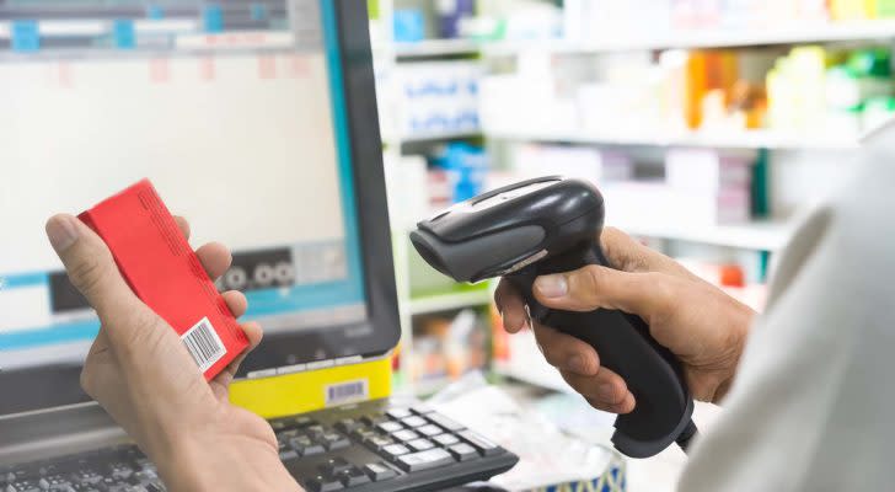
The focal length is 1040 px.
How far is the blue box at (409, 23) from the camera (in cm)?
410.2
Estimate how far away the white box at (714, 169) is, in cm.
334.8
